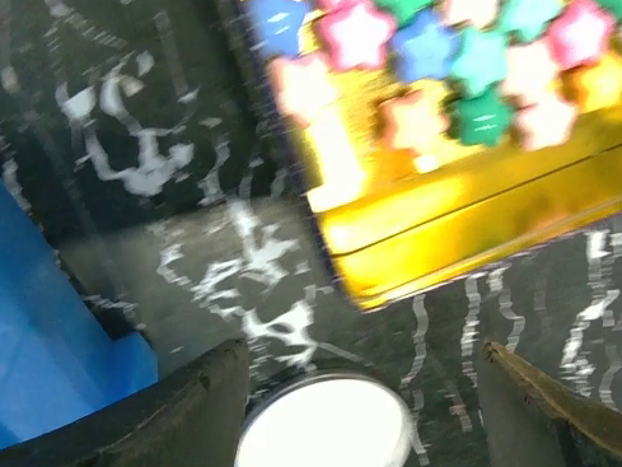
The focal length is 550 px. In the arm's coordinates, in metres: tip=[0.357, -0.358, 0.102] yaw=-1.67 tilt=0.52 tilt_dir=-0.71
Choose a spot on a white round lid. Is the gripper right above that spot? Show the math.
White round lid: at (327, 435)
Where the gripper would land: (296, 247)
Offset right in the image ≈ 0.010 m
Offset up in the image ≈ -0.098 m
Image right, in the arm's axes = (cos(yaw), sin(yaw)) = (cos(-1.67), sin(-1.67)) = (-0.099, -0.995)
Image up, in the arm's axes = (-sin(yaw), cos(yaw)) = (0.995, -0.099)
Move = offset right × image right + offset up × image up = 0.010 × (-0.099, -0.995) + (-0.098) × (0.995, -0.099) = (-0.099, 0.000) m
New position = tip + move = (0.357, -0.358) + (-0.099, 0.000) = (0.258, -0.358) m
Distance to move = √((-0.099)² + 0.000²) = 0.099 m
Lined up (within 0.02 m)? 0.099 ≥ 0.02, so no
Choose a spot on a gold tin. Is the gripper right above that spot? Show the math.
Gold tin: at (428, 216)
Where the gripper would land: (296, 247)
Offset right in the image ≈ 0.054 m
Offset up in the image ≈ 0.008 m
Image right, in the arm's axes = (cos(yaw), sin(yaw)) = (cos(-1.67), sin(-1.67)) = (-0.099, -0.995)
Image up, in the arm's axes = (-sin(yaw), cos(yaw)) = (0.995, -0.099)
Move = offset right × image right + offset up × image up = 0.054 × (-0.099, -0.995) + 0.008 × (0.995, -0.099) = (0.003, -0.055) m
New position = tip + move = (0.357, -0.358) + (0.003, -0.055) = (0.360, -0.413) m
Distance to move = √(0.003² + (-0.055)²) = 0.055 m
Lined up (within 0.02 m)? 0.055 ≥ 0.02, so no
